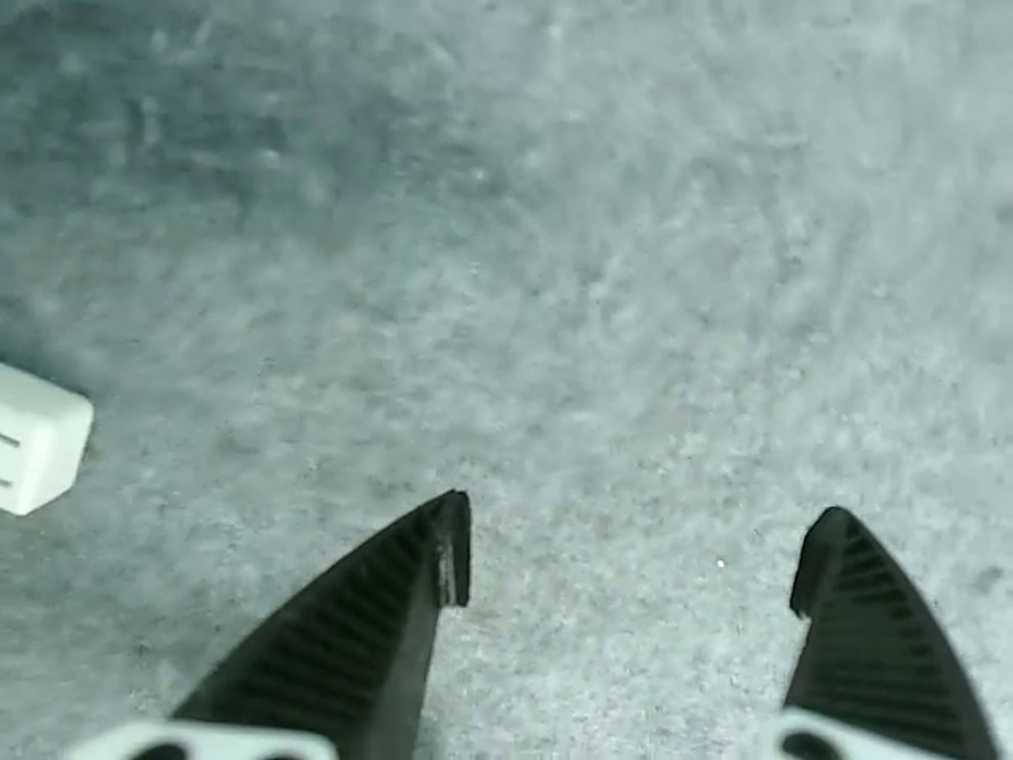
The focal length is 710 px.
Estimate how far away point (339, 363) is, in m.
0.189
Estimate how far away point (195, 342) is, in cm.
18.7
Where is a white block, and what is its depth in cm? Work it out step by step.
Location: (35, 439)
Edges: (46, 380), (46, 502)
Span in pixels = 502 - 380 = 122 px
Real span ≈ 3.2 cm
Distance from the camera = focal length × real span / span in pixels = 710 × 3.2 / 122 = 18.6 cm
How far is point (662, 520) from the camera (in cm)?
20.8
